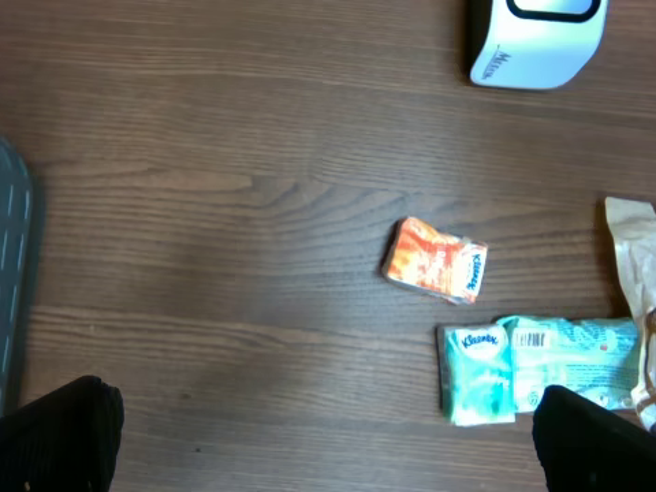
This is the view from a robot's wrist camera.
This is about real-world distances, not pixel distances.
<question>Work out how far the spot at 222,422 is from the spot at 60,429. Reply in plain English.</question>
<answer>My estimate is 30.3 cm.</answer>
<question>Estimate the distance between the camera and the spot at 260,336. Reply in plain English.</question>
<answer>36.5 cm or so.</answer>
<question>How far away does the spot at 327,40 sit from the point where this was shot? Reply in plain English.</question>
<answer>The camera is 39.3 cm from the spot at 327,40.</answer>
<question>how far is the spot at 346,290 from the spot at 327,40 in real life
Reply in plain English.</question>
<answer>My estimate is 22.1 cm.</answer>
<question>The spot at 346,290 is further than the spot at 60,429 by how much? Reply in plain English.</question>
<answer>About 29.6 cm further away.</answer>
